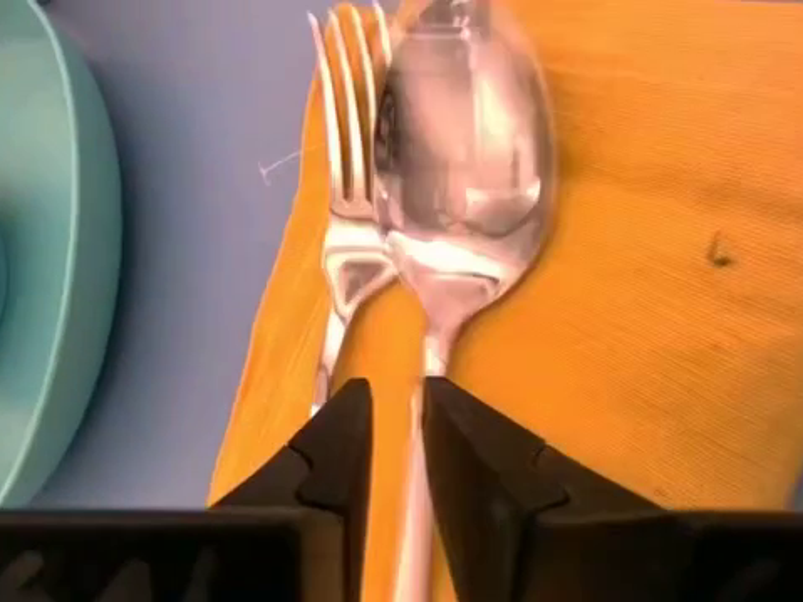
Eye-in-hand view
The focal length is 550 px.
Question: Sighting down the gripper, is the spoon at pixel (463, 136) within 2.5 cm of that line? Reply YES or NO.
Answer: NO

Question: With 5.6 cm more along my pointing direction, would I still be short of the spoon at pixel (463, 136)? Reply YES or NO.
Answer: NO

Question: The fork at pixel (342, 160) is the target. How far do I shift sideways and vertically to align? Round it. Tell me briefly.
Answer: 1 cm left and 4 cm up.

Question: Along the gripper's pointing direction, would the fork at pixel (342, 160) lie beyond a 3.2 cm advance? Reply YES or NO.
Answer: YES

